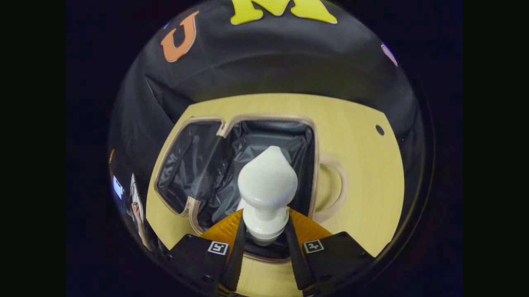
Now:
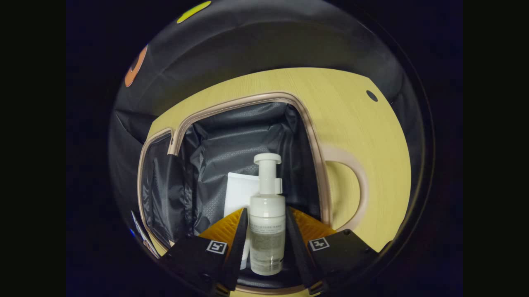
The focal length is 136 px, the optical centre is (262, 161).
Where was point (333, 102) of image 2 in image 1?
[344, 130]
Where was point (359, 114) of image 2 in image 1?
[361, 143]
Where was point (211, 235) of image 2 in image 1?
on the gripper
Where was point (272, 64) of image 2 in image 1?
[307, 89]
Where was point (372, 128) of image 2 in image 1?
[369, 155]
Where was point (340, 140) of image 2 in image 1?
[338, 159]
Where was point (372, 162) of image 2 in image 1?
[359, 181]
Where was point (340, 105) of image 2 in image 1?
[348, 133]
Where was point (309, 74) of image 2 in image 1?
[333, 103]
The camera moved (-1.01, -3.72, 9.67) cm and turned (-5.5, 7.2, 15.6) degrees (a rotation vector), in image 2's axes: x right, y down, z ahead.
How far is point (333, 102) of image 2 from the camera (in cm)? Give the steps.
Match in image 1: (344, 130)
Lens distortion: too large to triangulate
Estimated depth: about 27.3 cm
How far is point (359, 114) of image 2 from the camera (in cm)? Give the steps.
Match in image 1: (361, 143)
Lens distortion: too large to triangulate
Estimated depth: about 25.1 cm
